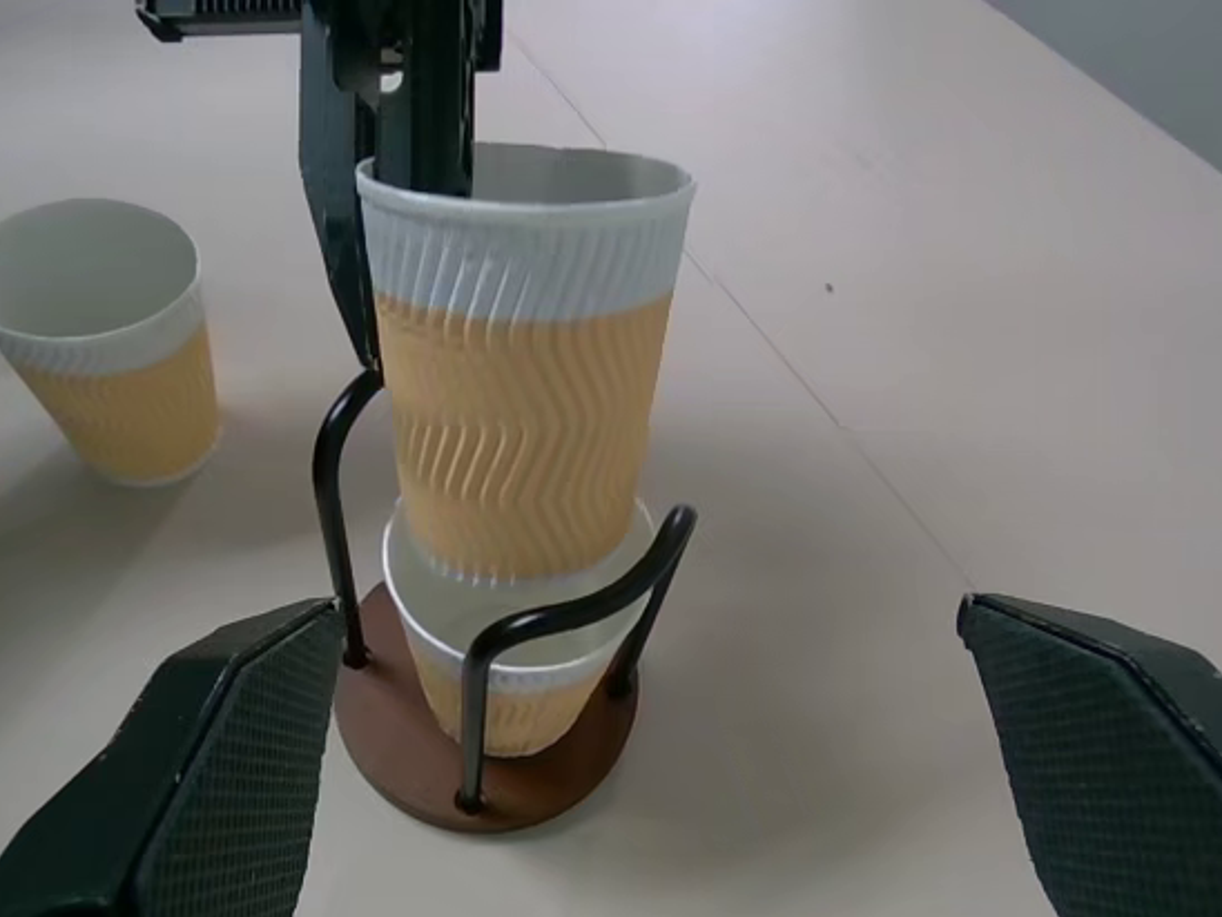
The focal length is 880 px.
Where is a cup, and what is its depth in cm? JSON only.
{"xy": [83, 286], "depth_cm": 30.6}
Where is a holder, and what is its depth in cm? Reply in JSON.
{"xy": [440, 779], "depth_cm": 27.8}
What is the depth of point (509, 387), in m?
0.166
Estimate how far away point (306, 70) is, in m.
0.179
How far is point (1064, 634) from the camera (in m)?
0.083
